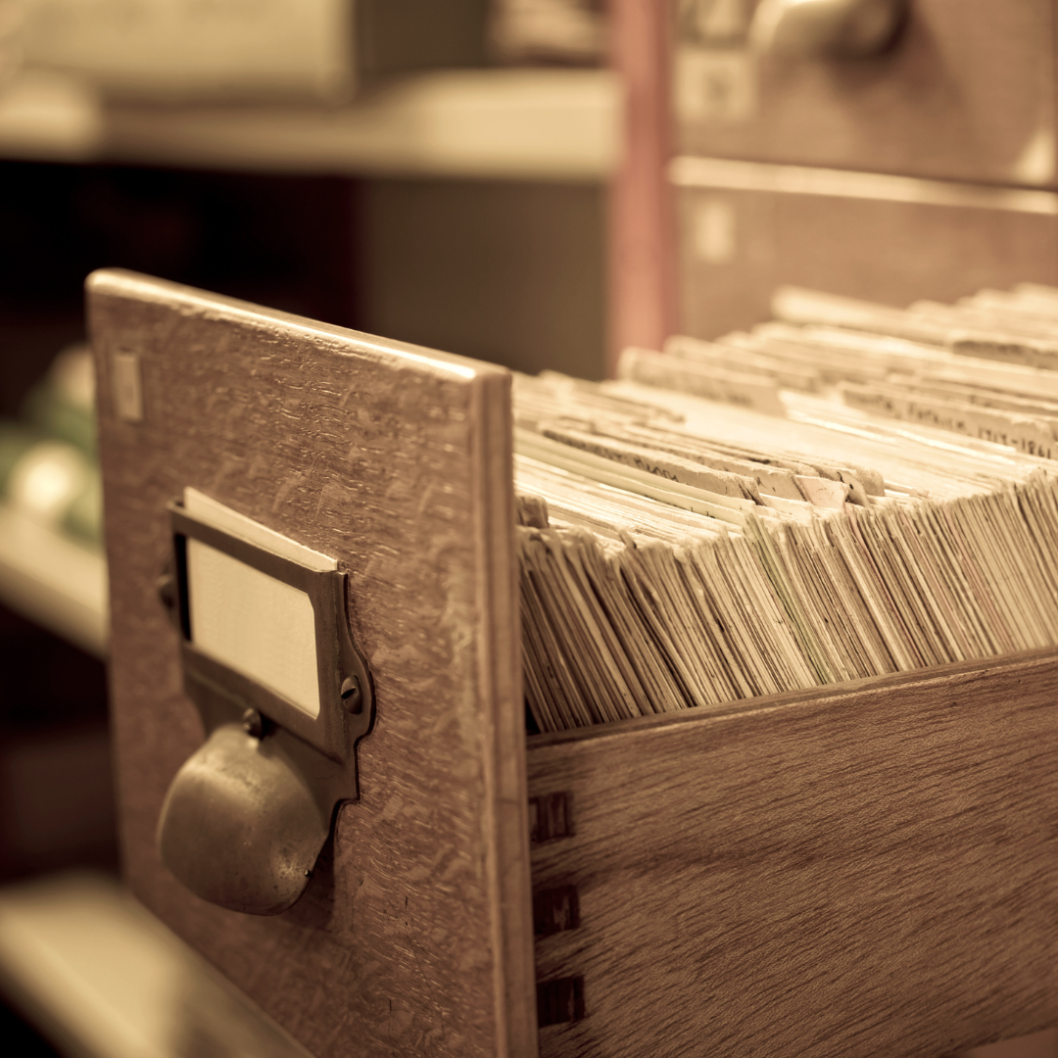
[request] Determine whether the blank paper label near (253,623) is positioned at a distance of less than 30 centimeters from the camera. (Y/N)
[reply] N
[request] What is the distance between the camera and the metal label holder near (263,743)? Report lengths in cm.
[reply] 44.6 centimeters
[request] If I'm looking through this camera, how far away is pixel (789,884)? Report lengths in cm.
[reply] 41.2 centimeters
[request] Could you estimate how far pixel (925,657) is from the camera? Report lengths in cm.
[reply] 43.1 centimeters
